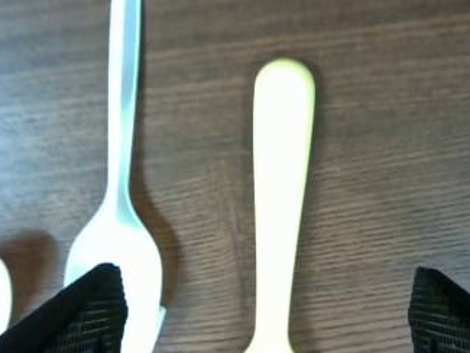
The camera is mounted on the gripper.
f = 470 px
Operator: As viewed from the wrist camera, by how much is the white spoon at <285, 87> above or below the gripper's line?
Robot: Up by 7 mm
Operator: What is the lateral distance, with direction, from the gripper tips to the white spoon at <285, 87>?
Robot: Right by 7 mm
Operator: Fingertips to the white fork at <114, 240>, what's the distance?
Robot: 108 mm
